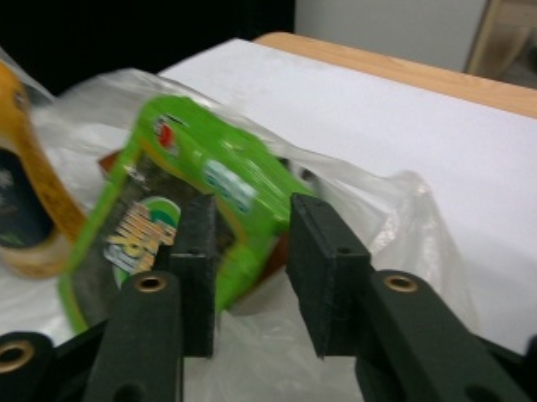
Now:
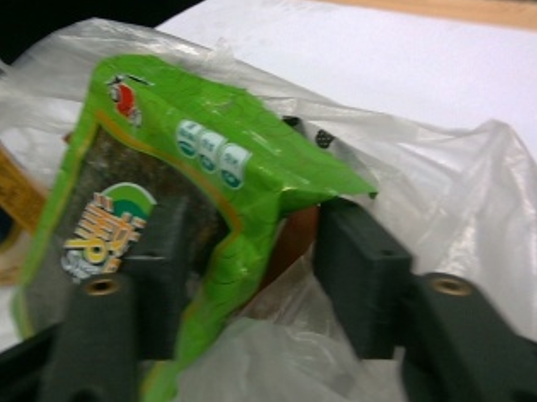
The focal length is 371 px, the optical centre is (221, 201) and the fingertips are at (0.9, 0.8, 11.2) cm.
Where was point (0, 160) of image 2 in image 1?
[51, 176]
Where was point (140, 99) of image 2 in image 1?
[178, 137]
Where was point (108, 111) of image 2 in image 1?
[151, 142]
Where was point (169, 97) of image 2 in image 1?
[199, 139]
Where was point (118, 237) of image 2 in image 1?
[152, 238]
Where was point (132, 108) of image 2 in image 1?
[170, 142]
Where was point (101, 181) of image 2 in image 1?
[140, 194]
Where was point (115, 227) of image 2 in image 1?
[150, 230]
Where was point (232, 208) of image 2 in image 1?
[240, 227]
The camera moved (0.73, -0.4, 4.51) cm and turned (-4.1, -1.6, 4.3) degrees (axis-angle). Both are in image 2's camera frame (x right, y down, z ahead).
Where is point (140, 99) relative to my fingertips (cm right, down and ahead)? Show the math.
Same point in image 1: (178, 137)
Lens distortion: small
Without the rotation = (178, 137) rotated by (4.1, 1.6, -4.3) degrees = (182, 113)
Shift in x = 182 - 140 = 42 px
Pixels from centre = 182 - 221 = -39 px
Depth = (focal length · move right - pixels from centre · move ahead) / shift = (371 · 0.73 - (-39) · 4.51) / 42 = (270.83 - (-175.89)) / 42 = 446.72 / 42 = 10.6 cm
Right of the camera = (x - centre x) · depth / focal length = (140 - 221) · 10.6 / 371 = -2.3 cm
Down from the camera = (y - centre y) · depth / focal length = (99 - 201) · 10.6 / 371 = -2.9 cm
Offset = (right, down, depth) - fingertips = (-2.3, -2.9, 10.6) - (0.9, 0.8, 11.2) = (-3.2, -3.7, -0.6) cm
Between the fingers? no
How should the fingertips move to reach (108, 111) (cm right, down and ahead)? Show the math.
Same point in image 1: (151, 142)
Lens distortion: small
Without the rotation = (151, 142) rotated by (4.1, 1.6, -4.3) degrees = (156, 120)
Shift in x = 156 - 108 = 48 px
Pixels from centre = 156 - 221 = -65 px
Depth = (focal length · move right - pixels from centre · move ahead) / shift = (371 · 0.73 - (-65) · 4.51) / 48 = (270.83 - (-293.15)) / 48 = 563.98 / 48 = 11.7 cm
Right of the camera = (x - centre x) · depth / focal length = (108 - 221) · 11.7 / 371 = -3.6 cm
Down from the camera = (y - centre y) · depth / focal length = (111 - 201) · 11.7 / 371 = -2.8 cm
Offset = (right, down, depth) - fingertips = (-3.6, -2.8, 11.7) - (0.9, 0.8, 11.2) = (-4.5, -3.6, 0.5) cm
Between the fingers? no
